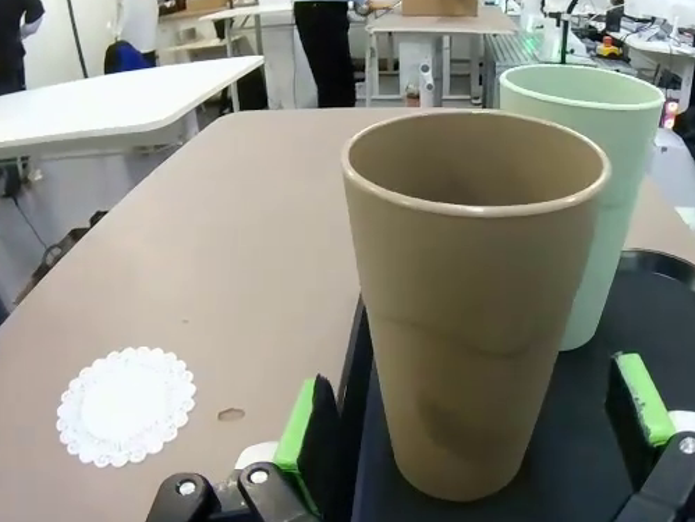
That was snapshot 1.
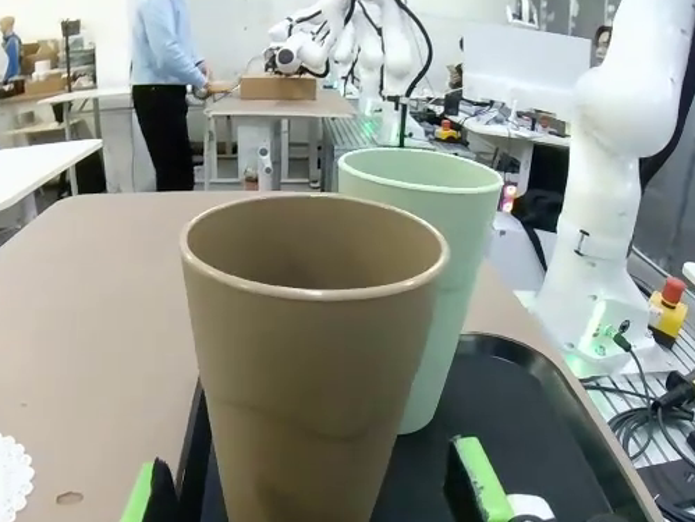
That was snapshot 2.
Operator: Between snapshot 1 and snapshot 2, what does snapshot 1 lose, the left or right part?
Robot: Right
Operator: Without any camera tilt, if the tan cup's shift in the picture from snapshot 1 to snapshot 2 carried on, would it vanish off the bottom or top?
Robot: Bottom
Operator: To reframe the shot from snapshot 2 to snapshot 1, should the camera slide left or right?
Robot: Left
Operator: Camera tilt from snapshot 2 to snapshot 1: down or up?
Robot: Down
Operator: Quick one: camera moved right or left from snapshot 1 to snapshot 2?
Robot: Right
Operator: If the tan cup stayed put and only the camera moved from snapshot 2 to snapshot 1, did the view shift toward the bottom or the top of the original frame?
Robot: The bottom
